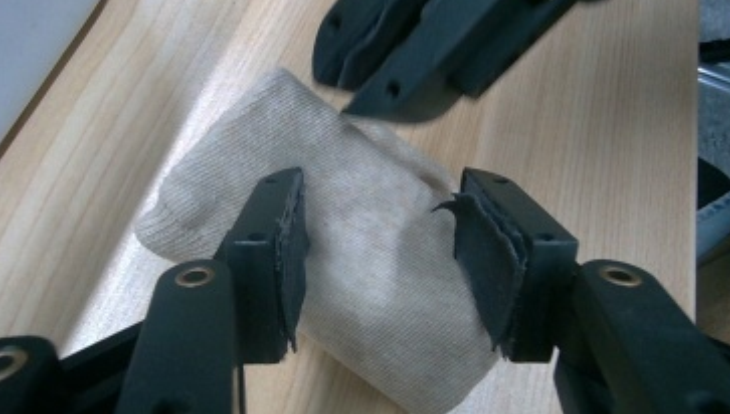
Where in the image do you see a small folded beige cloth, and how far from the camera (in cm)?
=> <369, 264>, 9.5 centimeters
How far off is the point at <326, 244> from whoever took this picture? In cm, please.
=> 9.6
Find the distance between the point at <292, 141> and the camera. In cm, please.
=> 9.2
